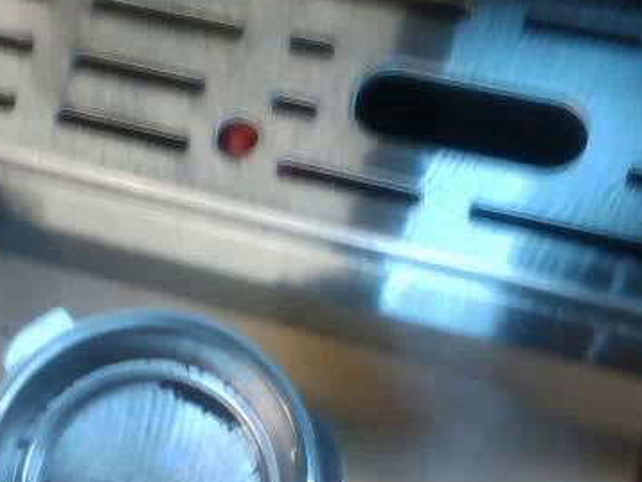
How far away from the viewer does point (196, 22) sit? Answer in a sentence. -> From where the picture was taken, point (196, 22) is about 28.8 cm away.
I'm wondering how far point (570, 315) is from point (606, 439). Answer in a sentence. -> Point (606, 439) and point (570, 315) sit about 6.1 cm from each other.
Depth estimate for point (606, 439), please. Answer in a sentence. -> Point (606, 439) sits 30.5 cm from the camera.
camera to point (321, 105) distance pls
Answer in a sentence. -> From the viewpoint of this photo, point (321, 105) is 27.9 cm away.
Give me the depth of point (96, 130). Answer in a sentence. -> The camera is separated from point (96, 130) by 28.5 cm.
What's the 3D distance point (321, 105) to point (196, 22)? Answer in a sentence. -> Taking depth into account, point (321, 105) and point (196, 22) are 4.0 cm apart.
Work out how far point (135, 117) is from the camera's viewpoint. Answer in a sentence. -> The camera depth at point (135, 117) is 28.4 cm.
